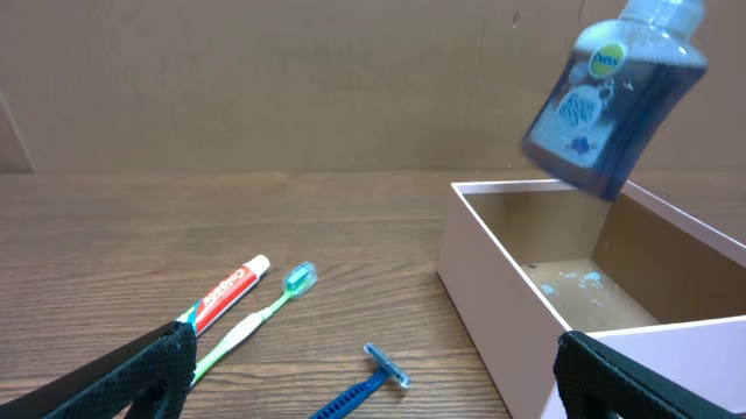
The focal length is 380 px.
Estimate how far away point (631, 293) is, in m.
0.360
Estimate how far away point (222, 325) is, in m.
0.320
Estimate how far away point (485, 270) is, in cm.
28.6
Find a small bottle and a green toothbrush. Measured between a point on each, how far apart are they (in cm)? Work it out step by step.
Small bottle: at (635, 65), depth ≈ 22.1 cm
Green toothbrush: at (298, 279), depth ≈ 35.0 cm
Difference in the image plane ≈ 26.9 cm
Depth difference = 35.0 - 22.1 = 12.9 cm
Total distance = √(difference in the image plane² + depth difference²) = √(26.9² + 12.9²) = 29.8 cm
